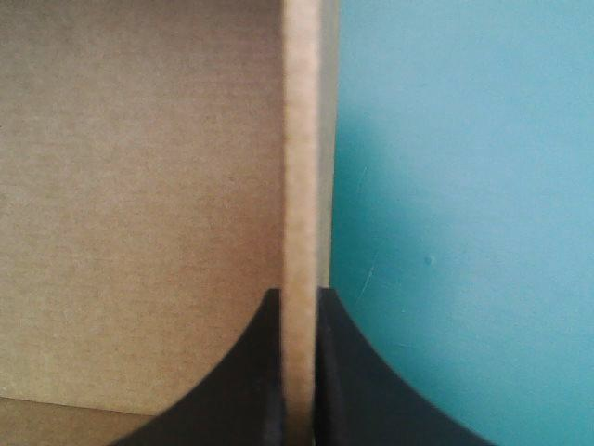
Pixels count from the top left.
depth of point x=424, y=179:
27.7 cm
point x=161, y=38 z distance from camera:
14.6 cm
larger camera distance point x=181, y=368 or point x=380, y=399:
point x=181, y=368
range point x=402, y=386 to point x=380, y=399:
0.6 cm
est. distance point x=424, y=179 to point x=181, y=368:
17.6 cm
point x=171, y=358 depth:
17.2 cm
